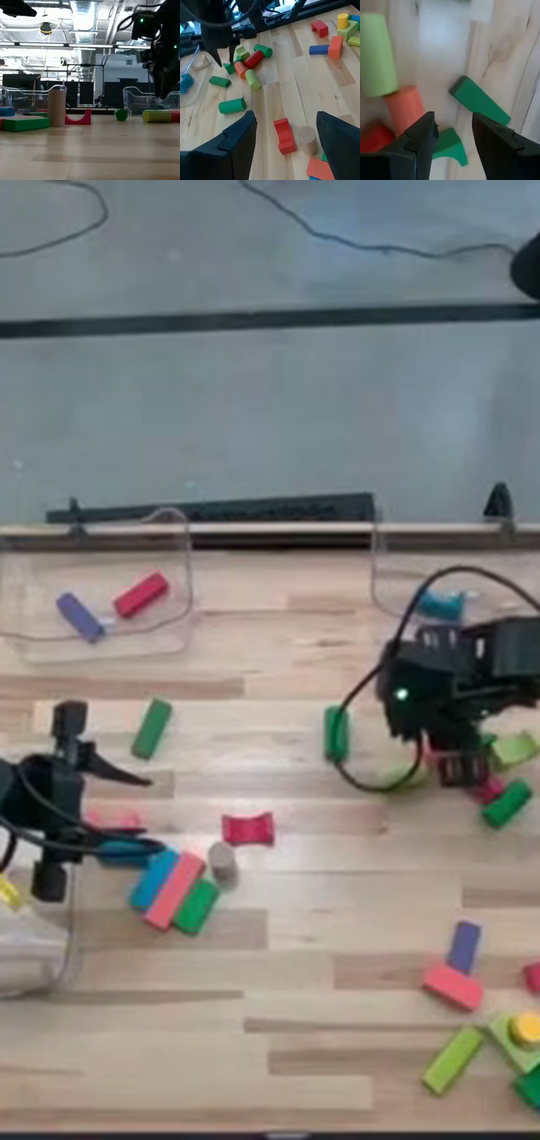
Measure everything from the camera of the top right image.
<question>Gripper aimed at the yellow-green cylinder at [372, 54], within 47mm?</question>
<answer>No.</answer>
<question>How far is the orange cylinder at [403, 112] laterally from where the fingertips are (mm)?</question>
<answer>Left: 40mm.</answer>
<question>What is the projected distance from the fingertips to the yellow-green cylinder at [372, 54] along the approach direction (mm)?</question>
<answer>23mm.</answer>
